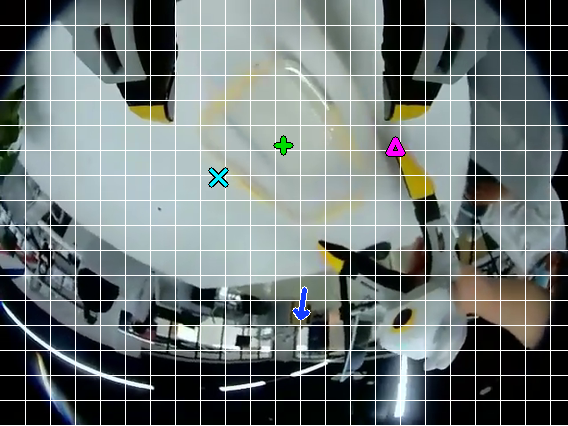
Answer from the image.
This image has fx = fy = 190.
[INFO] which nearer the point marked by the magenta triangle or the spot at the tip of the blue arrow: The point marked by the magenta triangle
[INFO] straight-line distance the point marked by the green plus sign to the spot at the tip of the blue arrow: 4.94 metres
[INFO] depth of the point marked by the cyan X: 0.28 metres
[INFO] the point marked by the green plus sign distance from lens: 0.23 metres
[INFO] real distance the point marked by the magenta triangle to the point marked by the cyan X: 0.27 metres
